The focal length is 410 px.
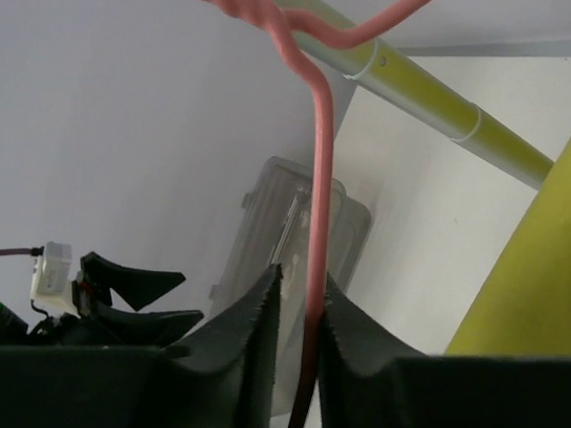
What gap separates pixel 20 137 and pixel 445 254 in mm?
672

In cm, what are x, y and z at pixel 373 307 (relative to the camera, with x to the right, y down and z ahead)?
(13.1, 13.8, 60.2)

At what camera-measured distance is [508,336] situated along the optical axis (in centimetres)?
13.8

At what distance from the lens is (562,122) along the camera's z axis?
42.6 cm

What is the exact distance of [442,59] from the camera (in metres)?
0.608

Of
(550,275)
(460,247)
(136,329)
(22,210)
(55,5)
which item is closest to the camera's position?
(550,275)

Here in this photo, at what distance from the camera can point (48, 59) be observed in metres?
0.652

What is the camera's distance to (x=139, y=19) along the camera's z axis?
2.238 ft

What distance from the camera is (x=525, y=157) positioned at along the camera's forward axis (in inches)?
9.90

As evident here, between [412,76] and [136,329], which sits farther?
[136,329]

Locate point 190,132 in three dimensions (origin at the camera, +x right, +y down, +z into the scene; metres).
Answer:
(-0.177, -0.152, 0.773)

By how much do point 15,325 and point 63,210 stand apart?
33.6 cm

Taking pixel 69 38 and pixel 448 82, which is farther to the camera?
pixel 69 38

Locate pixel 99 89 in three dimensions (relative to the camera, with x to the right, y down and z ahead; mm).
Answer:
(-310, -208, 692)

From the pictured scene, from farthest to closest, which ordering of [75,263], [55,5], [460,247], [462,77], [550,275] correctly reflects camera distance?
[75,263], [55,5], [462,77], [460,247], [550,275]

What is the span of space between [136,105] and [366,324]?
0.723 m

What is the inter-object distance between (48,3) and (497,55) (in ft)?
2.147

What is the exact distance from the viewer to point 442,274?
1.671ft

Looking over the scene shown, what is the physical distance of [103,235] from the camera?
77.1 cm

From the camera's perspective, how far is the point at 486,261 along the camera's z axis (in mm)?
463

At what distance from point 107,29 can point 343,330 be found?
2.396ft

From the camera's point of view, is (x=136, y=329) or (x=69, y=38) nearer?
(x=136, y=329)

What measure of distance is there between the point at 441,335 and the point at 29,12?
0.741m
